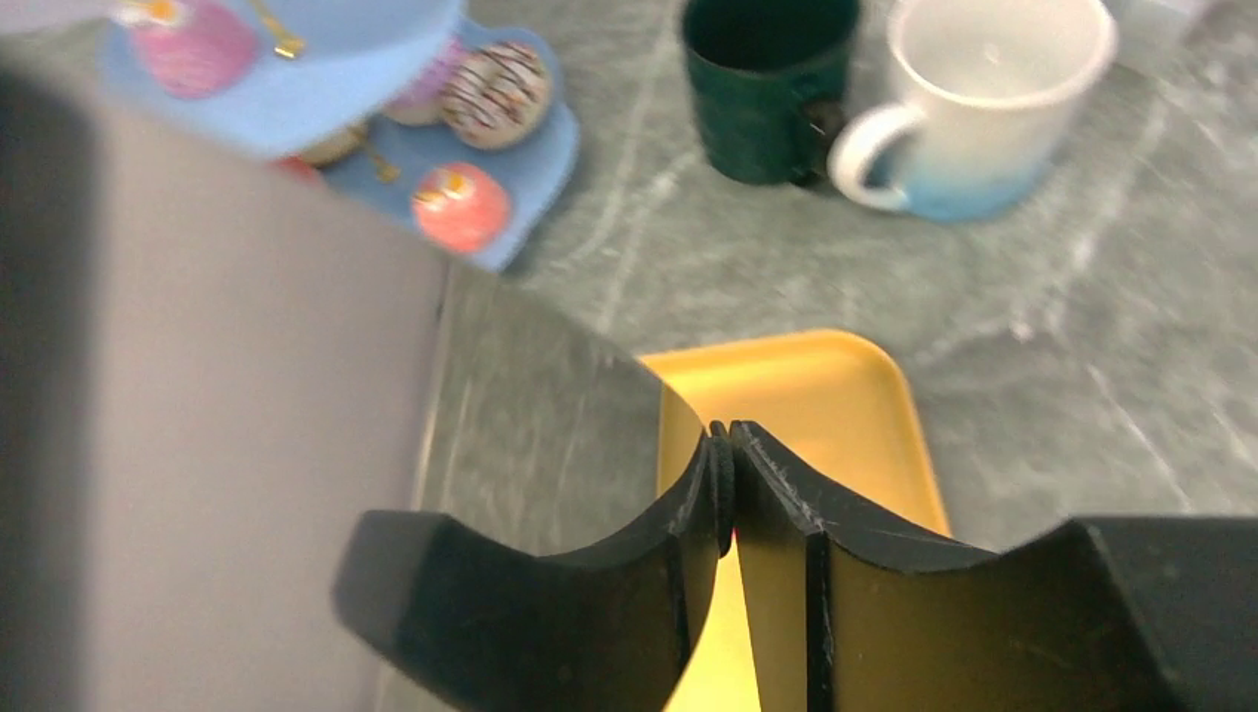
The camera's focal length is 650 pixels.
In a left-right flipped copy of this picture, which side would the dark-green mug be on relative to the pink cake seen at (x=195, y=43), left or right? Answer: left
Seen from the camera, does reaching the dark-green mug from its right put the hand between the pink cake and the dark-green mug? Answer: no
